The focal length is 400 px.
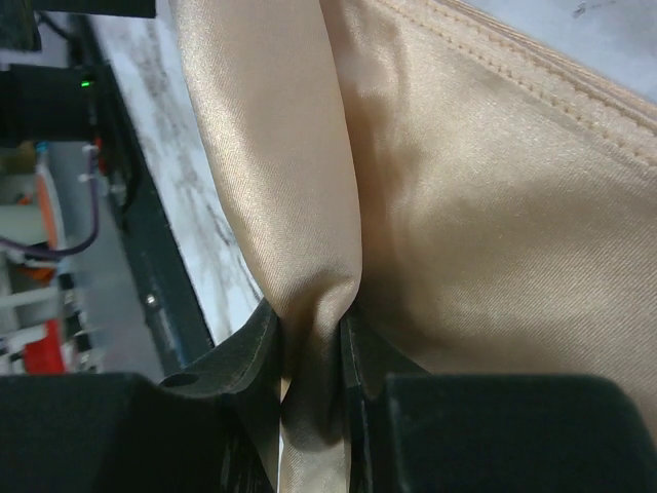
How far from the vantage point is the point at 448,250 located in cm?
11.6

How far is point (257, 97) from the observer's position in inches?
4.22

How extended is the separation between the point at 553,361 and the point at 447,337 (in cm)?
3.1

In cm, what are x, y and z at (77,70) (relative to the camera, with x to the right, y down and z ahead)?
(-21.9, -15.4, 34.4)

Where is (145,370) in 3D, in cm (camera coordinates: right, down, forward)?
(-19.7, 12.9, 42.3)

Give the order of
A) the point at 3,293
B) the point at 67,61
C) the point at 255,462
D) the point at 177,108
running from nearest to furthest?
the point at 255,462 < the point at 177,108 < the point at 67,61 < the point at 3,293

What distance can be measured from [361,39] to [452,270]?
0.252ft

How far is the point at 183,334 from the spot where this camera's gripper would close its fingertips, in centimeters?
20.3

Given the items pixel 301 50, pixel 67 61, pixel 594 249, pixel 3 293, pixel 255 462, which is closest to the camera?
pixel 255 462

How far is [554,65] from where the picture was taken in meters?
0.086

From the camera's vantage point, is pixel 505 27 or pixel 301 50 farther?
pixel 301 50

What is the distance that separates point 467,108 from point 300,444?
10.1 centimetres

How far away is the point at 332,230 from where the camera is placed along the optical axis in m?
0.112

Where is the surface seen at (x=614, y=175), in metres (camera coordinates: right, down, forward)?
(0.058, -0.015, 0.082)

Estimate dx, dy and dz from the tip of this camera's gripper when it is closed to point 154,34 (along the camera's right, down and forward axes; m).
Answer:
(-0.105, -0.154, 0.102)

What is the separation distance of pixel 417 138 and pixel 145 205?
27.3 cm

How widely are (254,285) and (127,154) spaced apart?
0.644 feet

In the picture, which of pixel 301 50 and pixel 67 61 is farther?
pixel 67 61

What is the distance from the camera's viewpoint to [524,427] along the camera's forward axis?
0.031m

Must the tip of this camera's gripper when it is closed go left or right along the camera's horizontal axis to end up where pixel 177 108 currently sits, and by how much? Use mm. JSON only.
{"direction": "left", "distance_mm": 88}

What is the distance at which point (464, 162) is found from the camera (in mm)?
107

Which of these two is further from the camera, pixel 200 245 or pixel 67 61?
pixel 67 61

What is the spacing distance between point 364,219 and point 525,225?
5.5cm

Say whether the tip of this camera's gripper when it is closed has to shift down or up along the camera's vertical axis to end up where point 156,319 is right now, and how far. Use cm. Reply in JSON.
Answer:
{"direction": "down", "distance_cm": 4.2}

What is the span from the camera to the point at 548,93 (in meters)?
0.088

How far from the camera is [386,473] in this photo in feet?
0.095

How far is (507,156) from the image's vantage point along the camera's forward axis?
9.8cm
